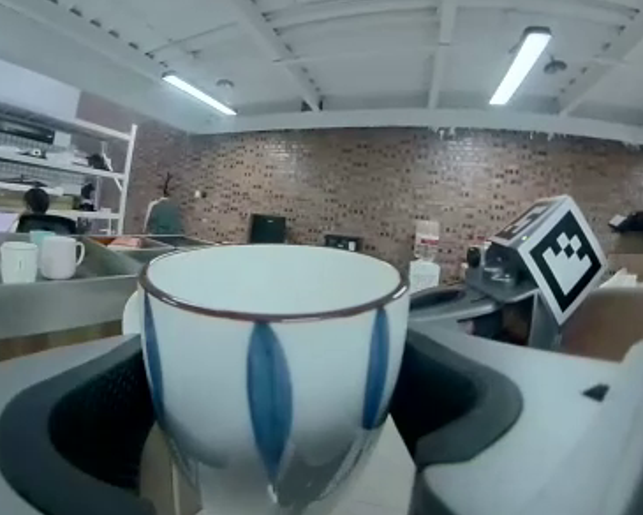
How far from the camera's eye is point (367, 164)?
324.4cm

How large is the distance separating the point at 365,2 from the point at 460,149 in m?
2.053

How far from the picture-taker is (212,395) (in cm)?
6.6

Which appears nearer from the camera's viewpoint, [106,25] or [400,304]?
[400,304]

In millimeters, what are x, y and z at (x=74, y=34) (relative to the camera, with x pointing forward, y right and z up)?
(1202, -2200, 1963)

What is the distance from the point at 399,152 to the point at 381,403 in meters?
3.455

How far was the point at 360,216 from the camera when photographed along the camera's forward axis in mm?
3351

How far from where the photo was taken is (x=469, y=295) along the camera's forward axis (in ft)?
0.684

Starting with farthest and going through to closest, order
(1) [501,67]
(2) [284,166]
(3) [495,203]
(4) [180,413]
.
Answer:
1. (2) [284,166]
2. (3) [495,203]
3. (1) [501,67]
4. (4) [180,413]

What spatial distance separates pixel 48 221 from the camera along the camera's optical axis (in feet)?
2.811

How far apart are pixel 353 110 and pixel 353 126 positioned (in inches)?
8.79

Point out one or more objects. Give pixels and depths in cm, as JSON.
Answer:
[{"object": "mugs", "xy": [53, 260], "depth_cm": 42.2}]

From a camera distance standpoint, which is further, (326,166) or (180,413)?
(326,166)

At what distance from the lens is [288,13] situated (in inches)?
62.80

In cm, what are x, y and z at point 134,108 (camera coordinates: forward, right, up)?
(258.3, -244.6, 191.7)

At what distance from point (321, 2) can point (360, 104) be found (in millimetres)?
1777

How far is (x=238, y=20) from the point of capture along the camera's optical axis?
1.443 metres

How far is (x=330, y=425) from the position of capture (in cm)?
7.6
